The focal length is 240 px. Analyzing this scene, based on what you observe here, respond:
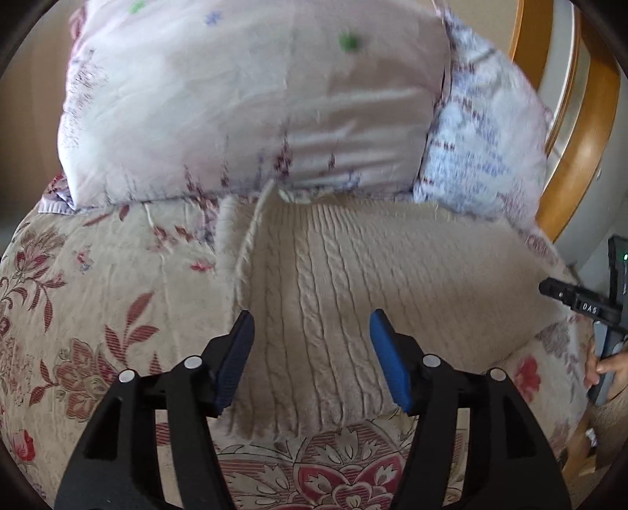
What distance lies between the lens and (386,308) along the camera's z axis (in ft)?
0.640

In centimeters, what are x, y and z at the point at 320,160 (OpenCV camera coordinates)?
(0.8, -10.8, 25.7)

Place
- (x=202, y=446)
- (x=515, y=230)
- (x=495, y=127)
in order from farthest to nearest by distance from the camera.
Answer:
(x=515, y=230) → (x=495, y=127) → (x=202, y=446)

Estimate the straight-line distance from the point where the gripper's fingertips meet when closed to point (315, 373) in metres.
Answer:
0.043

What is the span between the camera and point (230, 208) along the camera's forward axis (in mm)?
221

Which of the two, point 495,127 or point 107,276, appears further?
point 495,127

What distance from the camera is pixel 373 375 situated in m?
0.147

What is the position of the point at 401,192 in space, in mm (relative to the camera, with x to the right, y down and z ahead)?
(137, -99, 346)

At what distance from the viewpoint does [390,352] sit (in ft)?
0.291

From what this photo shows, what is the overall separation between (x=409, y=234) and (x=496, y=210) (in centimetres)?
24.4

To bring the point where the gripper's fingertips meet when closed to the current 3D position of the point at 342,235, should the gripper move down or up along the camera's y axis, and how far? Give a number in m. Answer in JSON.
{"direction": "up", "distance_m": 0.057}

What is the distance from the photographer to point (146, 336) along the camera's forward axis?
5.51 inches

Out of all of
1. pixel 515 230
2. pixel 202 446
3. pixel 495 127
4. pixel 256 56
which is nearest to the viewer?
pixel 202 446

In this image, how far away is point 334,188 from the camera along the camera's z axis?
301 mm

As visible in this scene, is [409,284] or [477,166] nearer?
[409,284]

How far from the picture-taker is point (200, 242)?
0.692ft

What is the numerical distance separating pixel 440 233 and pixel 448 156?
5.00 inches

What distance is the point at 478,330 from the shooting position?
194mm

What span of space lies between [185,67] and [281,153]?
138 mm

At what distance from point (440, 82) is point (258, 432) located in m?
0.458

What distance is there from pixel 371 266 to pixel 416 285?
0.050m

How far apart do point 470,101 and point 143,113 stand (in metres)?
0.446

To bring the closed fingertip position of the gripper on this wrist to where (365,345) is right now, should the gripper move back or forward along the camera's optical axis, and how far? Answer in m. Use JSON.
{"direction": "forward", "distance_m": 0.035}

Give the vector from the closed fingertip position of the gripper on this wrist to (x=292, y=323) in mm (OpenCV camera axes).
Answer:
(-15, 14, 38)

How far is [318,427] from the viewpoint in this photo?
4.71 inches

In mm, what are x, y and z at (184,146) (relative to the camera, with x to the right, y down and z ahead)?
(-124, -106, 190)

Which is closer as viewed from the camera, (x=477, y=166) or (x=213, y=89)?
(x=213, y=89)
